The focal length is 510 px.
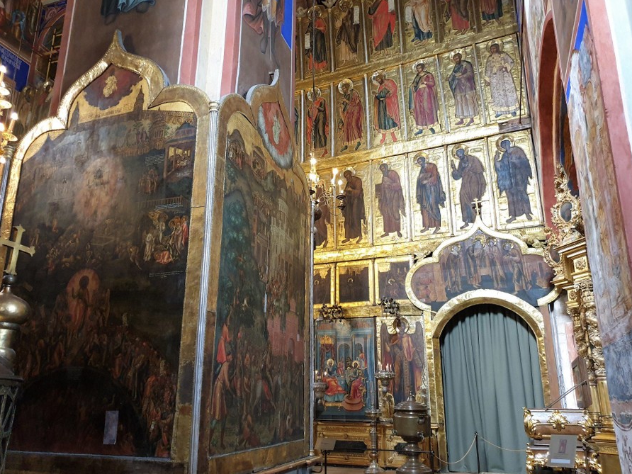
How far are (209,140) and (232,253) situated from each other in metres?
1.02

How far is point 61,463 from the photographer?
414cm

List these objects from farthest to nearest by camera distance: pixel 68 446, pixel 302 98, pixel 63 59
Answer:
pixel 302 98, pixel 63 59, pixel 68 446

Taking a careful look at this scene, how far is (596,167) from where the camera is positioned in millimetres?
4255

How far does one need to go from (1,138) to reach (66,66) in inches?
150

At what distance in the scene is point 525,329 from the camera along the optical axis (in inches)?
416

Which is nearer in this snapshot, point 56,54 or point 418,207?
point 418,207

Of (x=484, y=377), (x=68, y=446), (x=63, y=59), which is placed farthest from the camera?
(x=484, y=377)

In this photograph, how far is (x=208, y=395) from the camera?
4.00 m

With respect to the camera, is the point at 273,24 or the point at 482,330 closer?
the point at 273,24

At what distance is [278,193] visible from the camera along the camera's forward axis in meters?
5.67

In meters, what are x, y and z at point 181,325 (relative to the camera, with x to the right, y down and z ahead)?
(-1.08, 0.71, 4.11)

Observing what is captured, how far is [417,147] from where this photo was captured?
1224cm

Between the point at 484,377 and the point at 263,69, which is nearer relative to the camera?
the point at 263,69

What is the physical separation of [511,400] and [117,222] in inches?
347

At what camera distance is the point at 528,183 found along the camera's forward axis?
10.9 meters

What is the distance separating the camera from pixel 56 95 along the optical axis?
5.70m

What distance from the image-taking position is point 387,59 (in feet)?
43.4

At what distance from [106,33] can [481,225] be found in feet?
26.6

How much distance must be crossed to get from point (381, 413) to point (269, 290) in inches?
251

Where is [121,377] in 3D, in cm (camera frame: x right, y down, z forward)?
(-160, 116, 421)

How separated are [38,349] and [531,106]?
9.97 m

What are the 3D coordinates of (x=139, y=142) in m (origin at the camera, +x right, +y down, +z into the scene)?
(-1.67, -0.89, 4.86)
